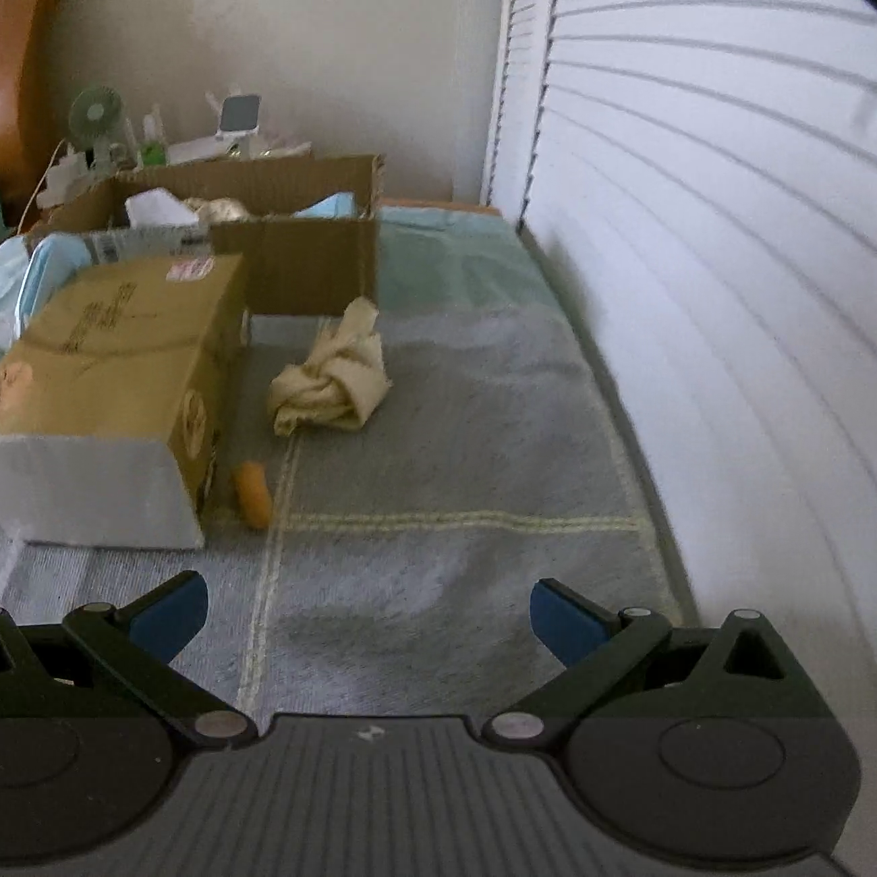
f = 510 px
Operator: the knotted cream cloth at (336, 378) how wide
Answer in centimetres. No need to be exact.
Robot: Somewhere near 4 cm.
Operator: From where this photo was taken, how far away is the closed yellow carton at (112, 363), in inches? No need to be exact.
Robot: Estimated at 6 in.
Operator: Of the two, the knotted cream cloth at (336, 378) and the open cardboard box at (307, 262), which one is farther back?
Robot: The open cardboard box is the farther one.
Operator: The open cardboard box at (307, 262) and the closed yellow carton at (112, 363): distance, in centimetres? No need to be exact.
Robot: Somewhere around 14 cm.
